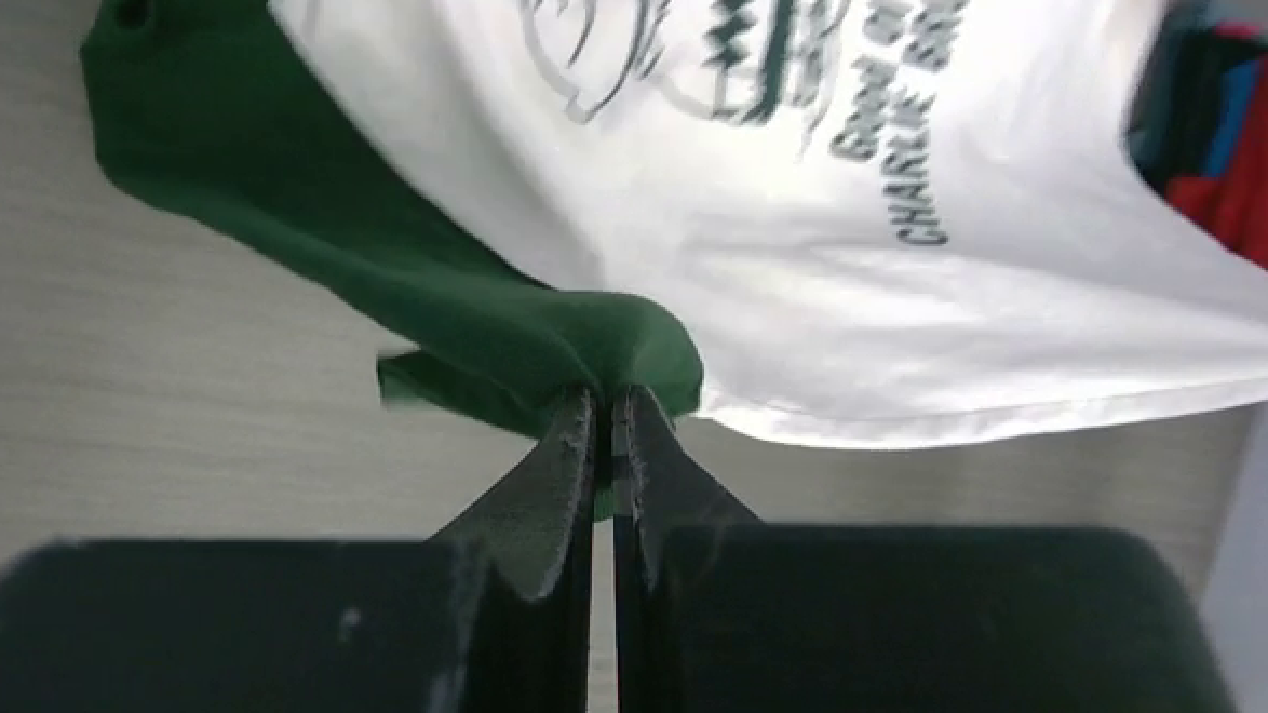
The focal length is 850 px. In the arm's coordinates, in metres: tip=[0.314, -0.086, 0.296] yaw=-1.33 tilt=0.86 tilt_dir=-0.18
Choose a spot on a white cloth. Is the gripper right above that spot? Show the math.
White cloth: pixel (780, 117)
Where the gripper would land: (358, 268)
Error right in the image ≈ 0.231 m
Error up in the image ≈ 0.079 m
Image right, in the arm's axes = (cos(yaw), sin(yaw)) = (cos(-1.33), sin(-1.33)) = (0.238, -0.971)
Image up, in the arm's axes = (-sin(yaw), cos(yaw)) = (0.971, 0.238)
Move = error right × image right + error up × image up = 0.231 × (0.238, -0.971) + 0.079 × (0.971, 0.238) = (0.132, -0.205) m
Target = tip + move = (0.314, -0.086) + (0.132, -0.205) = (0.446, -0.291) m
Length of the move = √(0.132² + (-0.205)²) = 0.244 m
Lined up (within 0.02 m)? 0.244 ≥ 0.02, so no
